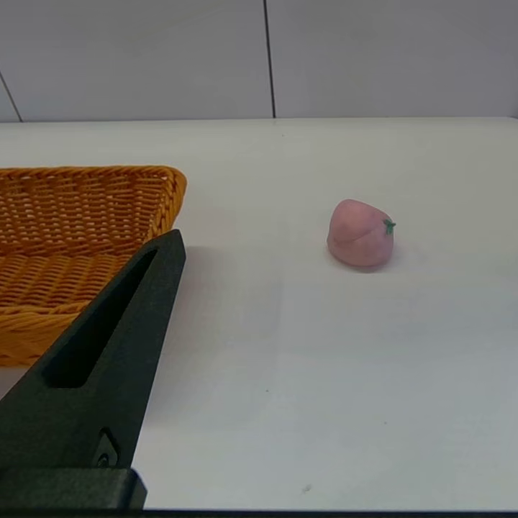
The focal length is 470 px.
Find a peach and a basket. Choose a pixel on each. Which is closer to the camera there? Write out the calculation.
Peach: at (360, 233), depth: about 37.4 cm
Basket: at (0, 251), depth: about 41.8 cm
Compare the depths: 37.4 < 41.8
Closer to the camera: peach
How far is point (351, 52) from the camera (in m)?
0.595
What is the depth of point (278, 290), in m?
0.377
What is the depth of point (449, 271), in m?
0.390
